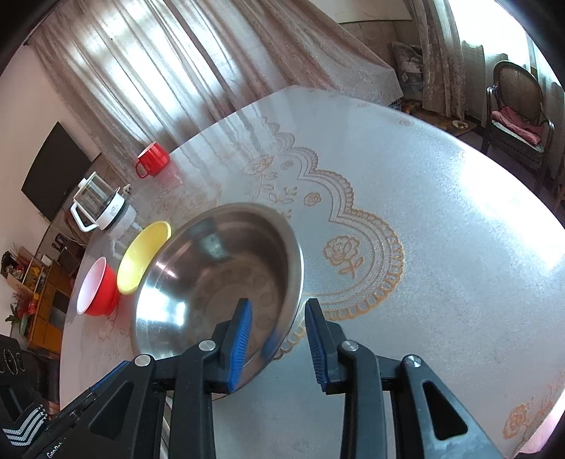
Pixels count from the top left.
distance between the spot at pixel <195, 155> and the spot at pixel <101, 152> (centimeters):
161.7
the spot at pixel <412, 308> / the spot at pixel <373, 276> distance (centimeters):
4.2
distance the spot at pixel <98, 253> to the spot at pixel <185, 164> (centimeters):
36.9
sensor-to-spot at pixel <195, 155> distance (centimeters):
51.6
